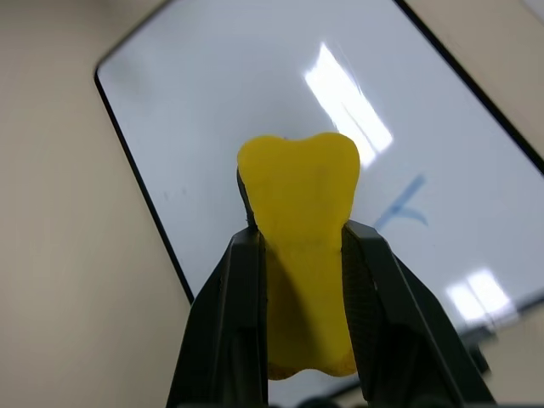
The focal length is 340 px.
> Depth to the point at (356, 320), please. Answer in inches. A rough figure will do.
3 in from the camera.
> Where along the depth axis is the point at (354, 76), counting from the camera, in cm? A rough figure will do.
It's roughly 20 cm from the lens.
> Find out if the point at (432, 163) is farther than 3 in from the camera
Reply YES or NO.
YES
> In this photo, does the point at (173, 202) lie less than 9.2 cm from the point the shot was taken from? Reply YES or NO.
NO
